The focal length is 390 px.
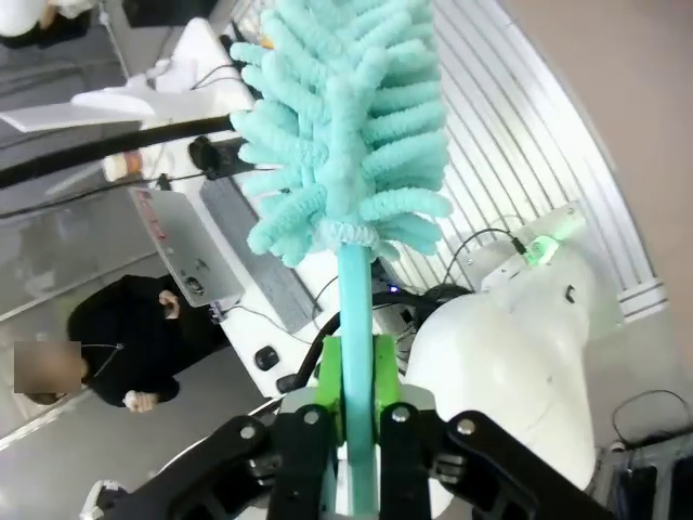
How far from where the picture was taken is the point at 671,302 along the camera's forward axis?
0.375m

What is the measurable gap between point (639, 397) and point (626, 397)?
0.190 ft

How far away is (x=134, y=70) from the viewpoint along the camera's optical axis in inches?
102.11

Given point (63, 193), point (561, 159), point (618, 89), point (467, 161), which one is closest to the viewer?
point (618, 89)

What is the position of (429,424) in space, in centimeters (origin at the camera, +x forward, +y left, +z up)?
(10.0, -2.3, -4.3)

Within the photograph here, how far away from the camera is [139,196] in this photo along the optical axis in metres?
0.847

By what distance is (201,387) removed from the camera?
2.064 metres

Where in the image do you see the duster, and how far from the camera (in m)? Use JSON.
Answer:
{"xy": [337, 130], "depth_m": 0.098}

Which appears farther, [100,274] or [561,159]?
[100,274]

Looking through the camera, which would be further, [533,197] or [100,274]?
[100,274]

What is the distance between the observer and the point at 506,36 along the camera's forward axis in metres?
0.508

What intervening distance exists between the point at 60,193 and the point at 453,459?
2.955 meters

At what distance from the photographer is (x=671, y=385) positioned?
1.070m

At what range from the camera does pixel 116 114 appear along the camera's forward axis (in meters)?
0.604

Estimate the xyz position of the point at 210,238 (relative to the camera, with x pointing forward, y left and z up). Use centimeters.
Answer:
(98.6, 35.6, 7.5)

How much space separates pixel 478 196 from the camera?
65.1cm

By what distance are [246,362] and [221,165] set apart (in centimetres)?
61.9

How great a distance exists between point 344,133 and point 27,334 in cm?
259.0
